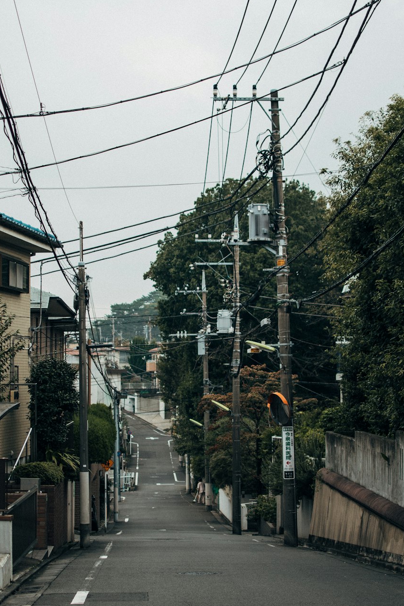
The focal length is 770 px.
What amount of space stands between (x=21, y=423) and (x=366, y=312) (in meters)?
14.2

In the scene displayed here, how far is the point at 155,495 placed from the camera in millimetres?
64488

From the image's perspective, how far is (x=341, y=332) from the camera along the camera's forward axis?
23213 millimetres

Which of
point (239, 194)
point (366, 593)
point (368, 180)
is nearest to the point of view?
point (366, 593)

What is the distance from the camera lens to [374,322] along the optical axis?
17.8 m

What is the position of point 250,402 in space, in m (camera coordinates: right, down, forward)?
(2.45, 5.03, 38.76)

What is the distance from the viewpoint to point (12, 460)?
24.2 m

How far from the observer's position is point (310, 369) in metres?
50.6

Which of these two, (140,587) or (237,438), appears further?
(237,438)

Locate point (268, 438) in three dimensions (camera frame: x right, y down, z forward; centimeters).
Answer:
(321, 660, 3730)

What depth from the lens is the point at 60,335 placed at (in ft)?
124

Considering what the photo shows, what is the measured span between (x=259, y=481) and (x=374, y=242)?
2402 cm

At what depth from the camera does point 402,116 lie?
1574 centimetres

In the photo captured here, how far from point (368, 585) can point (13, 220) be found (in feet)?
54.4

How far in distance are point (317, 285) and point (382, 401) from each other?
35851 millimetres

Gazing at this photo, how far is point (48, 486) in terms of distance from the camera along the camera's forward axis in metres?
20.6

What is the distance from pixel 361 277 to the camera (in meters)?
18.4

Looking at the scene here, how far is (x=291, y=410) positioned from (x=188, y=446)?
37.3 m

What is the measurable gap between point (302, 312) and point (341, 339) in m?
25.8

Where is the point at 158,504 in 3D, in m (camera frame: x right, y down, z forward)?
(-3.17, 14.79, 56.16)

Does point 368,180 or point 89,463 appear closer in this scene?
point 368,180

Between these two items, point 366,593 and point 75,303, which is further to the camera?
point 75,303

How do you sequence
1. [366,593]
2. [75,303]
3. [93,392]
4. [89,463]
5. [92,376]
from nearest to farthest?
[366,593] < [75,303] < [89,463] < [92,376] < [93,392]
